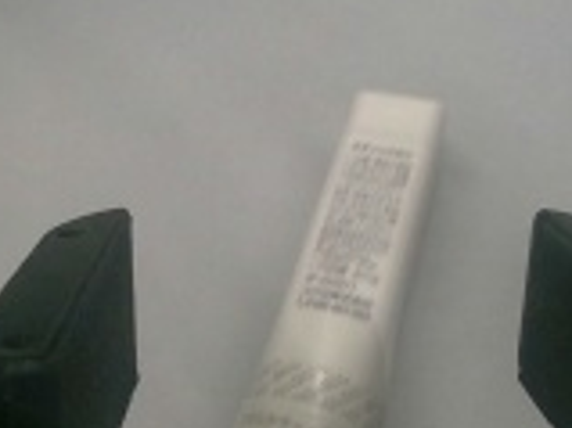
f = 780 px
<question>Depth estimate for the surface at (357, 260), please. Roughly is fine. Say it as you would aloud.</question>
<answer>fourteen centimetres</answer>
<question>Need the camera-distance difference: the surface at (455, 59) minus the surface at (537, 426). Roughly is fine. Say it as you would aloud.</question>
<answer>five centimetres</answer>
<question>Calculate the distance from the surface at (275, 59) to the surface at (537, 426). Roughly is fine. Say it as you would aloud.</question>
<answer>eleven centimetres</answer>
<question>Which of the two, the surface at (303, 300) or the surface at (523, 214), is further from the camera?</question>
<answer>the surface at (523, 214)</answer>
